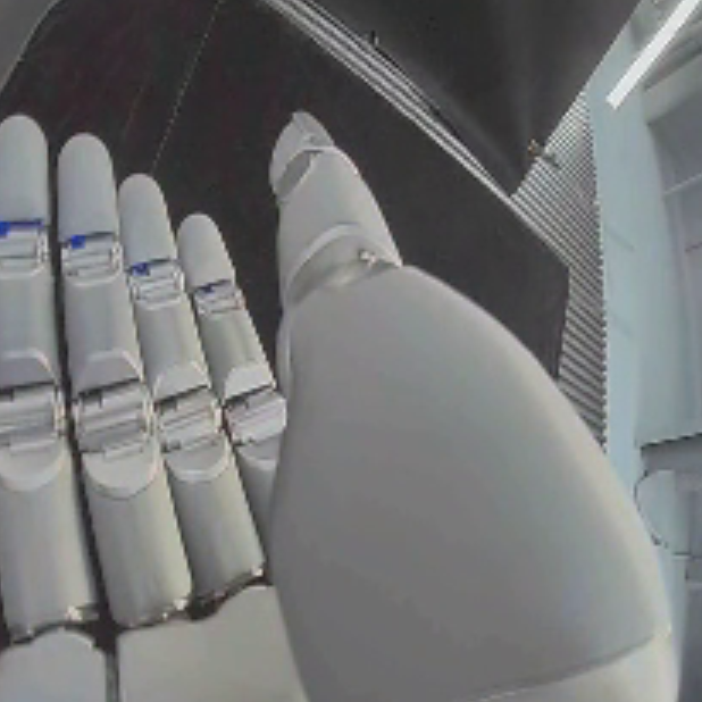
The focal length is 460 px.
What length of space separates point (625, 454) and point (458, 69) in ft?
4.977

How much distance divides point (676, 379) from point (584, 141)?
116.4 cm

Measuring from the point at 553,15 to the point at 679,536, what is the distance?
7.208 ft

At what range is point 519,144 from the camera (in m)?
1.221

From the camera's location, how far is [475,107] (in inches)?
45.38

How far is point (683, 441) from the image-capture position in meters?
1.869

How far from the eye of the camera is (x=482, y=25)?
3.215 ft

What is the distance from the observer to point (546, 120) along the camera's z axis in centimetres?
114.6

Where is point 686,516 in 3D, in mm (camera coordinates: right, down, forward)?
(1813, 756, 2056)

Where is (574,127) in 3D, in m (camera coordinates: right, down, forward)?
(1.071, -0.839, 1.925)

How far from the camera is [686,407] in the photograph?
2.166 metres

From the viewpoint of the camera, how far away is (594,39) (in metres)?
0.965

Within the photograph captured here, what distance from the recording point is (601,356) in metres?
1.752

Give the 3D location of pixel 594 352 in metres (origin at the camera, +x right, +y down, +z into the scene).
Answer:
(0.997, 0.019, 1.726)

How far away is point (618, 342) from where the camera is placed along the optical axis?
1.870 meters

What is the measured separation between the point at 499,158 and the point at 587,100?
128.5 centimetres
